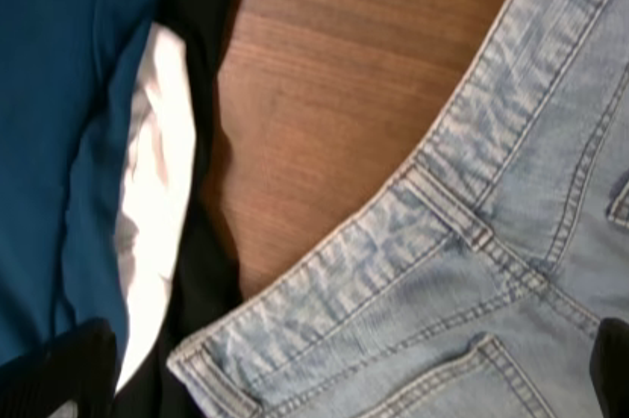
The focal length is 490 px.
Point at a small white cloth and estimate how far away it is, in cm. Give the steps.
Pixel: (156, 177)
Endpoints: (131, 376), (175, 35)
Apparent size = √((175 − 131)² + (376 − 35)²) = 344 px
Real size ≈ 17.9 cm
Depth = focal length × real size ÷ apparent size = 490 × 17.9 ÷ 344 = 25.5 cm
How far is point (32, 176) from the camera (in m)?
0.23
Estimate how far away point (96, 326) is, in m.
0.09
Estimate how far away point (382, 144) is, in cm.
25.2
